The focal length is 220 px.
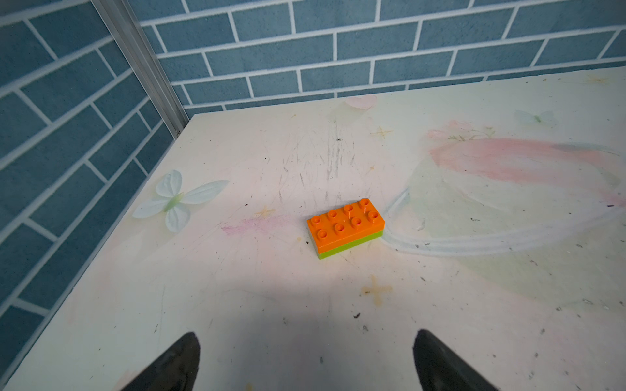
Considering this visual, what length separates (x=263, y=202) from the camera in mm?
258

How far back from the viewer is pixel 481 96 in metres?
0.339

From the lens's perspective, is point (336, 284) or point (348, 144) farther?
point (348, 144)

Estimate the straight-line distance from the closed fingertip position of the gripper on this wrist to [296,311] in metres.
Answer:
0.087

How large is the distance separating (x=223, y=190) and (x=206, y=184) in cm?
3.2

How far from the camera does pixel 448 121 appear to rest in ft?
1.014

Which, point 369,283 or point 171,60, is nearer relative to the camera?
point 369,283

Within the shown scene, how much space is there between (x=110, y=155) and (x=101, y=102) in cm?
7.0

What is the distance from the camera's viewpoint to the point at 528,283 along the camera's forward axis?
0.550ft

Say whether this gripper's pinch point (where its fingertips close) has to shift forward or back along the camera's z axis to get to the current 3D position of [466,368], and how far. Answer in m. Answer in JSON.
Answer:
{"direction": "back", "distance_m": 0.027}

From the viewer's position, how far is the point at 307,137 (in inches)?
13.02

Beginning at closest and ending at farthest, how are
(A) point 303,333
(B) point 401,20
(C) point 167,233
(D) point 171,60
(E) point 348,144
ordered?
(A) point 303,333 → (C) point 167,233 → (E) point 348,144 → (B) point 401,20 → (D) point 171,60

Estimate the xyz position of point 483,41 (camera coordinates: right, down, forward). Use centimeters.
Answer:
(27.5, -24.8, 33.8)

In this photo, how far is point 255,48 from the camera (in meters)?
0.364

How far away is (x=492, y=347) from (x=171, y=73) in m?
0.549

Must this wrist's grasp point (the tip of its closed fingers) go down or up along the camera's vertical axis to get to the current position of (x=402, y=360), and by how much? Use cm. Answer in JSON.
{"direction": "down", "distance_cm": 4.2}

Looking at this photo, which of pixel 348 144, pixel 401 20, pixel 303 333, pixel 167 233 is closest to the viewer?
pixel 303 333

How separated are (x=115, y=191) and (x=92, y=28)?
213 mm

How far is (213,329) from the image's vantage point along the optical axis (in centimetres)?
17.7

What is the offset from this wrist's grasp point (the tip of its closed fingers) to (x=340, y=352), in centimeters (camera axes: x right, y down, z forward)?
(2.7, 4.1, 6.2)

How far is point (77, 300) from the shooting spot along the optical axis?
0.212 meters

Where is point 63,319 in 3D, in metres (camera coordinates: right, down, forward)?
(-0.222, 0.090, 0.201)

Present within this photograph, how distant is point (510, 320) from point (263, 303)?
183 mm

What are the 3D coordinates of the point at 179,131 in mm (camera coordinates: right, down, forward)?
(-255, -155, 446)

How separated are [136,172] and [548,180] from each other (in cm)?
54.8

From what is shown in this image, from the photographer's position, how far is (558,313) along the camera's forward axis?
6.06 inches

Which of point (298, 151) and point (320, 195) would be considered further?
point (298, 151)
